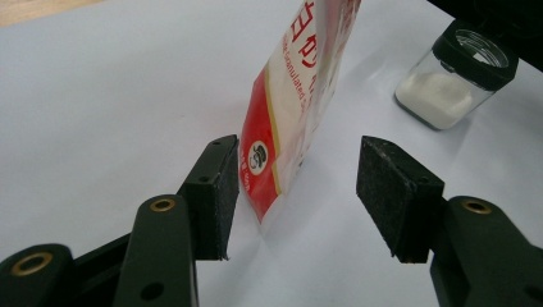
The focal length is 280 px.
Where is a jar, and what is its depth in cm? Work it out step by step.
Pixel: (466, 68)
Endpoints: (427, 53), (483, 101)
Size in the image = sqrt((483 - 427)^2 + (101 - 53)^2) = 74 px
Real size ≈ 7.0 cm
Depth = focal length * real size / size in the image = 280 * 7.0 / 74 = 26.5 cm
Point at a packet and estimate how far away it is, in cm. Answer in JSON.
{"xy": [295, 82], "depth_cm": 12.0}
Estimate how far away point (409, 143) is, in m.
0.285
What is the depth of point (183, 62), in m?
0.266
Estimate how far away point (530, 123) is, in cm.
36.6
